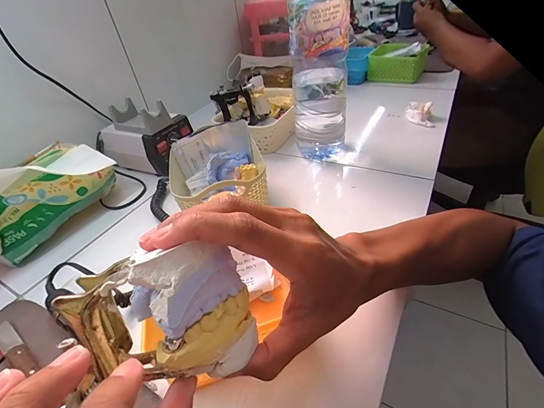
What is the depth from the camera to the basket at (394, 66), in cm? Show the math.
Edges: (368, 62), (426, 64)
True span across the line of sight ≈ 15.7 cm
Span in pixels = √((426 − 368)² + (64 − 62)²) = 58 px
Focal length ≈ 290 px
Depth = focal length × true span / span in pixels = 290 × 15.7 / 58 = 78.5 cm
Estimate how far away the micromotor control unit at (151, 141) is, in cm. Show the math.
Edges: (99, 132), (168, 172)
True span across the line of sight ≈ 14.5 cm
Span in pixels = √((168 − 99)² + (172 − 132)²) = 80 px
Depth = focal length × true span / span in pixels = 290 × 14.5 / 80 = 52.6 cm
